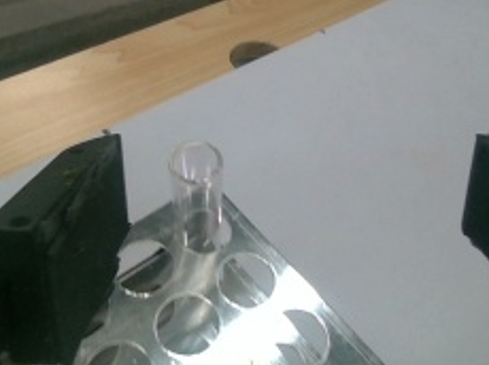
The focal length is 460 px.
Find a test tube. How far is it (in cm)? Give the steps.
Position in the image: (196, 162)
Edge pixels: (173, 196), (222, 196)
Size in pixels = 222 - 173 = 49 px
Real size ≈ 1.4 cm
Depth = focal length * real size / size in pixels = 460 * 1.4 / 49 = 13.1 cm
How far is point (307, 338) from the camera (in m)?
0.138
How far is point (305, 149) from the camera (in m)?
0.290
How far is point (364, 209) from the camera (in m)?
0.264
